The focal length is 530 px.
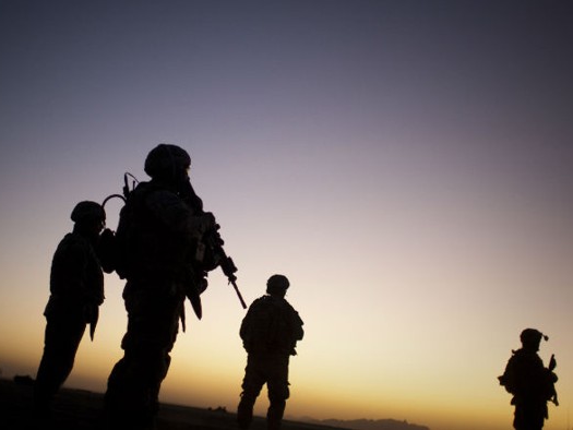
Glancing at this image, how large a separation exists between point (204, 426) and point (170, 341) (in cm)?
411

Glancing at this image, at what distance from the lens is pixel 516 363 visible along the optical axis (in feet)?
32.5

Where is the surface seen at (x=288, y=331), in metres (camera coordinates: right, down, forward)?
(0.03, 2.00, 9.10)

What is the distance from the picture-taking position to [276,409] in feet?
28.0

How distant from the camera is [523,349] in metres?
9.99

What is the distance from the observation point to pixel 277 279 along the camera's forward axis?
31.9 ft

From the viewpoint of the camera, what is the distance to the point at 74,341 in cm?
553

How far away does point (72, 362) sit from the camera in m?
5.50

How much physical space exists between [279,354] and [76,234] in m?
4.37

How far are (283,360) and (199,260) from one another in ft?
16.9

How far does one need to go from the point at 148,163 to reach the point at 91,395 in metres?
10.5

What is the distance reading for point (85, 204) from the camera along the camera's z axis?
6245 millimetres

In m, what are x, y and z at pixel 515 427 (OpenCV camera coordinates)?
(3.99, 3.73, 9.74)

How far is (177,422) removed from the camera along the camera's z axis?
24.4 feet

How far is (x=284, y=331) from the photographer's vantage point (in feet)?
29.7

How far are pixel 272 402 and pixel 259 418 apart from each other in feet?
27.0

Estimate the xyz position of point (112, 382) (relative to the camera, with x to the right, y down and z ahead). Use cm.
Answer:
(-128, 124, 378)
